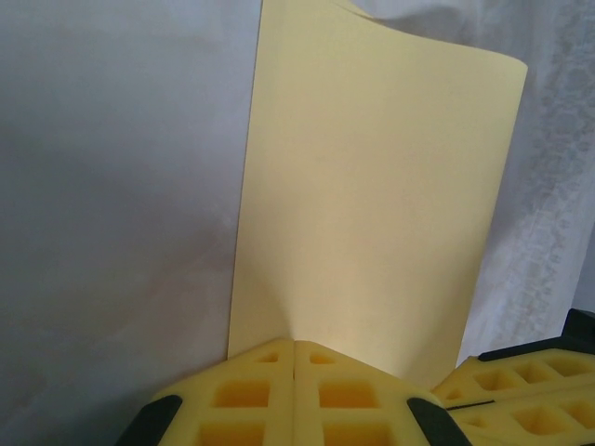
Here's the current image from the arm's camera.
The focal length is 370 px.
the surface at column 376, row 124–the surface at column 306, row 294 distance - 5 cm
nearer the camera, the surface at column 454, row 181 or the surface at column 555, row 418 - the surface at column 555, row 418
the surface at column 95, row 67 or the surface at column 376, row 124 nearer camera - the surface at column 95, row 67
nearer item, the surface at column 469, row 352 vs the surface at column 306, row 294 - the surface at column 306, row 294
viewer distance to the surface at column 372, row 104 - 9 cm
